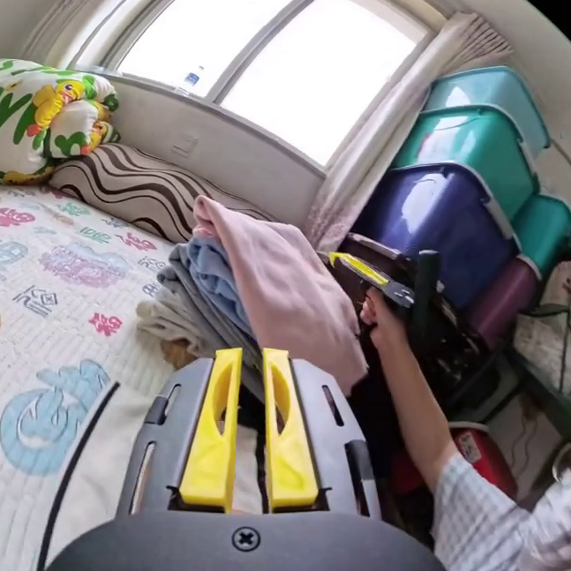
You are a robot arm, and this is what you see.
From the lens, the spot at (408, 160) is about 0.96 m away.
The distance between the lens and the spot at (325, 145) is 1.40 m.
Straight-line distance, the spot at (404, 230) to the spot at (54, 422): 0.99 m.
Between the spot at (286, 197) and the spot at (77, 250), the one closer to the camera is the spot at (77, 250).
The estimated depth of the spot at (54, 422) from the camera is 0.15 m.
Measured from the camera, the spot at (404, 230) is 0.83 m away.
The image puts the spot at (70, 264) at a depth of 0.39 m.
